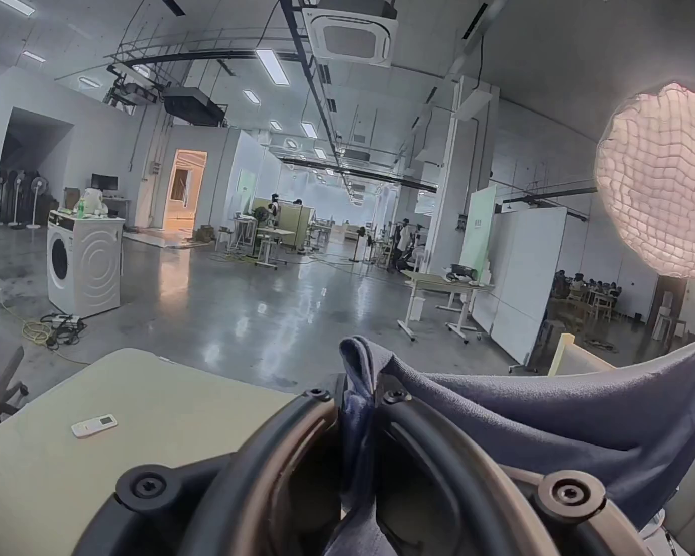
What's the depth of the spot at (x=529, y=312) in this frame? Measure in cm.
Roughly 275.8 centimeters.
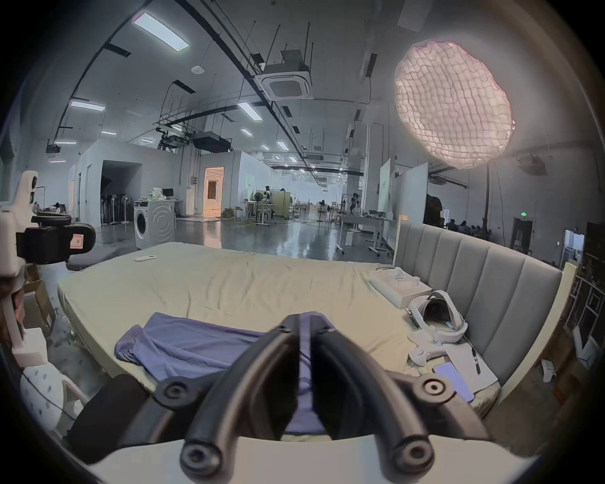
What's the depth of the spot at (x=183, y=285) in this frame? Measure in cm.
Roughly 69.9 centimeters.
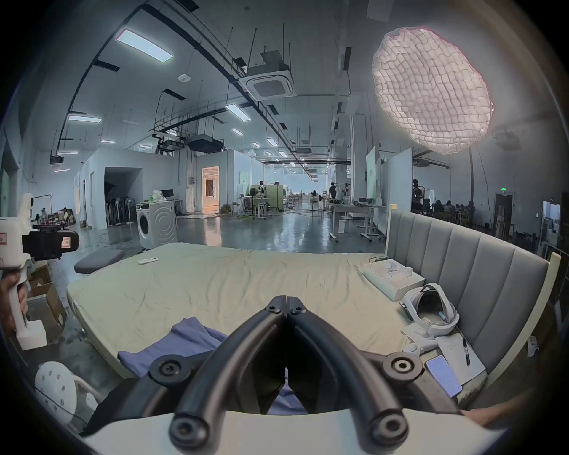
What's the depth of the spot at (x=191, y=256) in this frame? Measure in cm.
Roughly 111.9 centimeters.
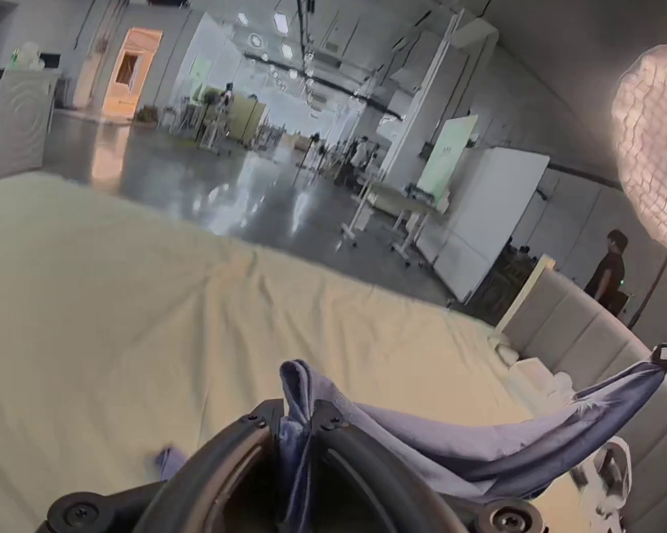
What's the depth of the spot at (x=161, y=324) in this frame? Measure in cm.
Roughly 32.9 centimeters.
